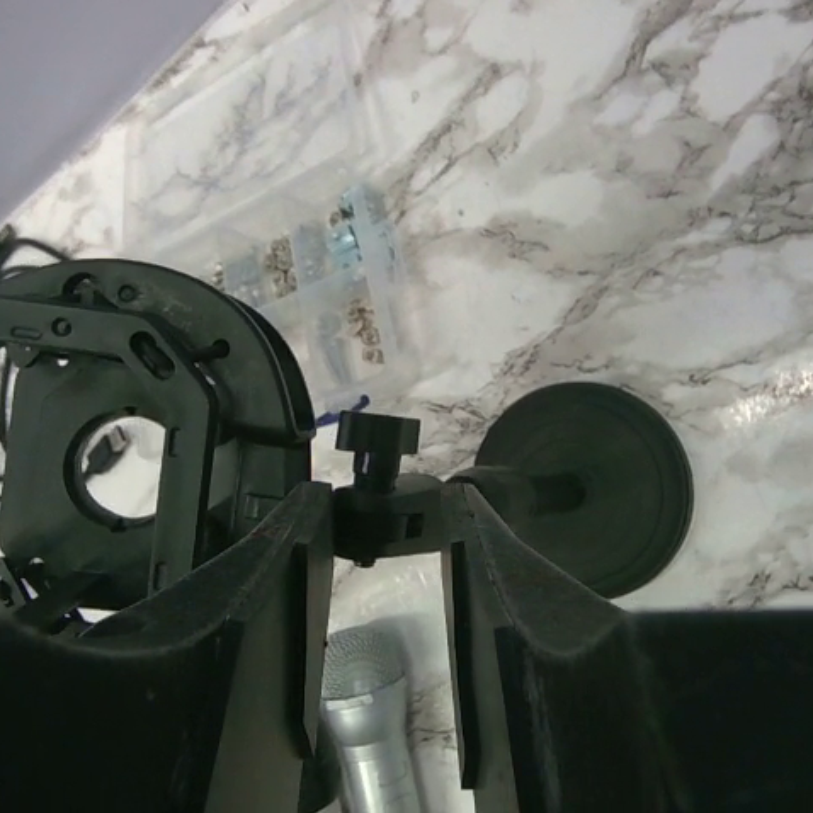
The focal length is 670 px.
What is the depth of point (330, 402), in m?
0.413
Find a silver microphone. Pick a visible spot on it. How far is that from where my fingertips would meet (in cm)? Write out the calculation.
Where the fingertips would meet: at (390, 500), depth: about 14.9 cm
Silver microphone: at (363, 667), depth: about 34.7 cm
Ahead = object depth - fingertip depth = 34.7 - 14.9 = 19.8 cm
Right of the fingertips: about -2.2 cm
Down from the fingertips: about 11.3 cm
Total distance = sqrt(ahead^2 + right^2 + down^2) = sqrt(19.8^2 + (-2.2)^2 + 11.3^2) = 22.9 cm
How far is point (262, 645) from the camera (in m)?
0.073
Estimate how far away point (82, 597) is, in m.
0.166
